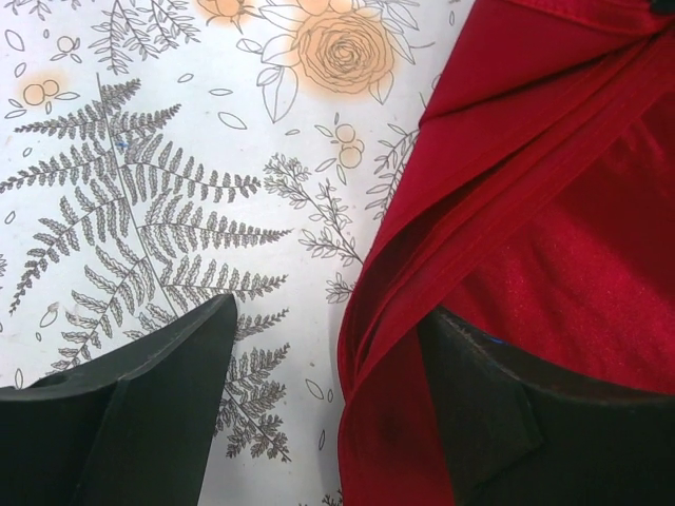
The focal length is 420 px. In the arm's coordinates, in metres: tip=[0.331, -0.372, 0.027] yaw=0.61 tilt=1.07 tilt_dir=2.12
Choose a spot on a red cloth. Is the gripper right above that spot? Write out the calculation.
Red cloth: pixel (582, 160)
Where the gripper would land: (323, 308)
Error right in the picture ~ 0.071 m
Error up in the picture ~ 0.040 m
Picture right, in the arm's axes = (cos(yaw), sin(yaw)) = (cos(0.61), sin(0.61)) = (0.820, 0.573)
Picture up, in the arm's axes = (-sin(yaw), cos(yaw)) = (-0.573, 0.820)
Move = error right * picture right + error up * picture up = 0.071 * (0.820, 0.573) + 0.040 * (-0.573, 0.820) = (0.035, 0.073) m
Goal = tip + move = (0.331, -0.372) + (0.035, 0.073) = (0.366, -0.299) m
Length of the move = sqrt(0.035**2 + 0.073**2) = 0.081 m
Lined up (within 0.02 m)? 0.081 >= 0.02, so no
